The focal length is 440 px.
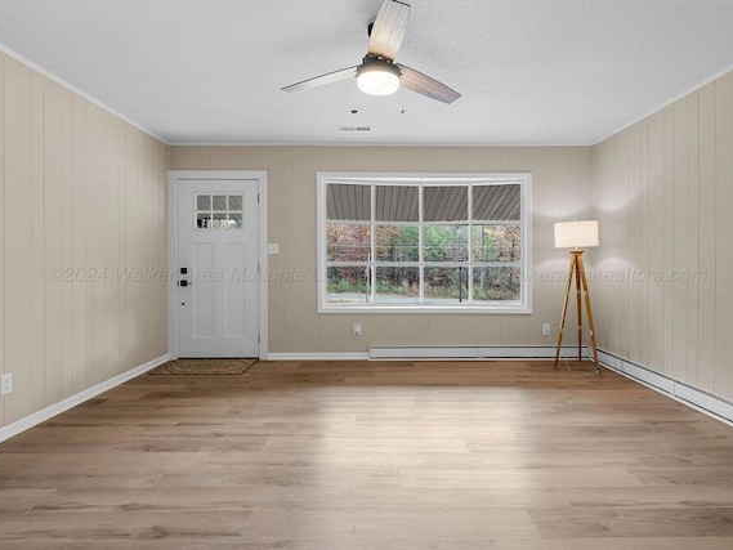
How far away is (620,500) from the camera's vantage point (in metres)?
2.03

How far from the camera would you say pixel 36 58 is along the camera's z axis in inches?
118

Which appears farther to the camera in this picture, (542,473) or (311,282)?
(311,282)

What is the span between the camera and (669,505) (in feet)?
6.50

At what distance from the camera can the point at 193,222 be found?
16.7ft

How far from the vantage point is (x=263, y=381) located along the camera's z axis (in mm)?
4156

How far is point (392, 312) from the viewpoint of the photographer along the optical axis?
200 inches

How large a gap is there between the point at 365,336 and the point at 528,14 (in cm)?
357

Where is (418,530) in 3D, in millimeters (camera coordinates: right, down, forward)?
(215, 1056, 1815)

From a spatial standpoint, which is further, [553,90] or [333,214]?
[333,214]

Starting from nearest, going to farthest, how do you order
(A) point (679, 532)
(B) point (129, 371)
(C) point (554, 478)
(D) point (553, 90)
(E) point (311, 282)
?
(A) point (679, 532)
(C) point (554, 478)
(D) point (553, 90)
(B) point (129, 371)
(E) point (311, 282)

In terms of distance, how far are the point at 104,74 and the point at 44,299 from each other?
169 cm

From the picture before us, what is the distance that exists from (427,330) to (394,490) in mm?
3032

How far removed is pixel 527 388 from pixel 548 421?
840 millimetres

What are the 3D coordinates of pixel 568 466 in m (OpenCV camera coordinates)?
(1.10, 1.05, 2.37)

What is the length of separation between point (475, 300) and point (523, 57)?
9.68 feet

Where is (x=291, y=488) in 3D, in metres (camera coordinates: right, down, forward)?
(-0.36, 1.05, 2.16)

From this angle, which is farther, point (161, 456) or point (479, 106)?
point (479, 106)

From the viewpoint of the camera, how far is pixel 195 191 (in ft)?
16.7

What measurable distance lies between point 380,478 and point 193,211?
392cm

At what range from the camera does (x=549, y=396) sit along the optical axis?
3657 millimetres

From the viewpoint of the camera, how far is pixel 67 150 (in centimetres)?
345

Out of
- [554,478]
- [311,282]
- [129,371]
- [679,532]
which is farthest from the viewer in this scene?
[311,282]
